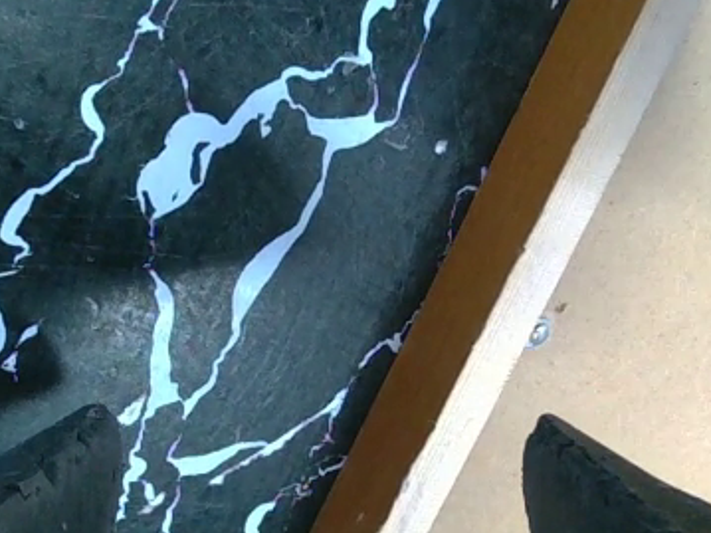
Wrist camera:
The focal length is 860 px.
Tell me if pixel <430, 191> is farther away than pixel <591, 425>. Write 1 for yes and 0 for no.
0
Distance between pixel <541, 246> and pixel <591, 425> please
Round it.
About 7 cm, straight-line.
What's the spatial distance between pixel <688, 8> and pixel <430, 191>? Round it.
Best guess: 6 cm.
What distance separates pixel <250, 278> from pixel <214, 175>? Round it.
Looks like 2 cm.
